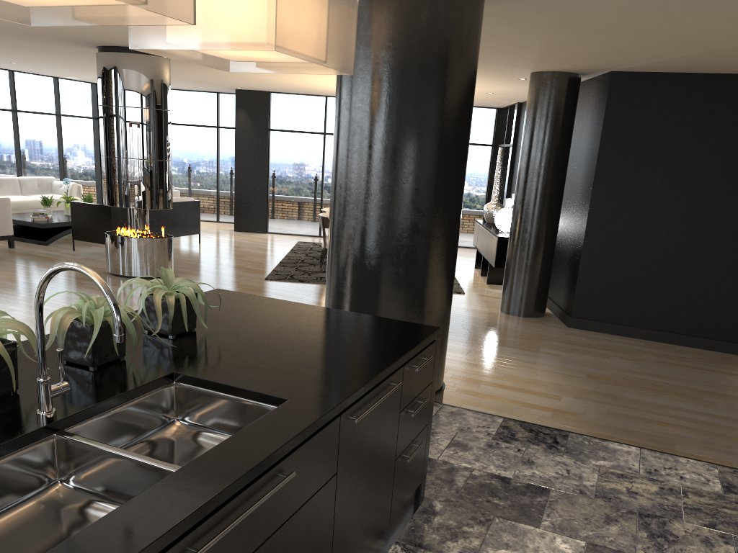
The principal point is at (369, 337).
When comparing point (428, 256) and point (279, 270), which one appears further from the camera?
point (279, 270)

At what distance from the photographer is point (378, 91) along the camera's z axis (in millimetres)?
3607

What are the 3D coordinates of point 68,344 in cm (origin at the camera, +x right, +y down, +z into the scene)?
(-94, 2, 200)

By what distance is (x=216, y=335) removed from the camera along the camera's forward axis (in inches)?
95.6

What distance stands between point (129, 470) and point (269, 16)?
131cm

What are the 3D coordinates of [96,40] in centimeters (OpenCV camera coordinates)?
(-301, -328, 704)

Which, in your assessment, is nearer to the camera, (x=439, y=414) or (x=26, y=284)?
(x=439, y=414)

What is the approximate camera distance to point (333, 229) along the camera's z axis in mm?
3937

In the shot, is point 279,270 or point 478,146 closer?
point 279,270

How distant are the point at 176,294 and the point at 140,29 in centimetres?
88

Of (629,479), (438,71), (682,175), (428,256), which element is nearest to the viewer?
(629,479)

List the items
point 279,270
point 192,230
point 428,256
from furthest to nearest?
point 192,230
point 279,270
point 428,256

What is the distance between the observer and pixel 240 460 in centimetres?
149

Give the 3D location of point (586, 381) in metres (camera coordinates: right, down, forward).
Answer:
(1.87, 0.38, 5.49)

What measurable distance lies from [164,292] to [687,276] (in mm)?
6007

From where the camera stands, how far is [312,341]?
7.99 feet

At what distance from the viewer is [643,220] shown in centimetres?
672

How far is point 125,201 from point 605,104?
5.65 metres

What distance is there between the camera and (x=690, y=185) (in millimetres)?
6470

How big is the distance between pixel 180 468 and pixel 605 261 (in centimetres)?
639

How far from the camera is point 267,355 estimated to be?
7.35 feet

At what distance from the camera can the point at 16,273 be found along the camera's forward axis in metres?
7.94

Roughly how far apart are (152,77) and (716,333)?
22.8 ft
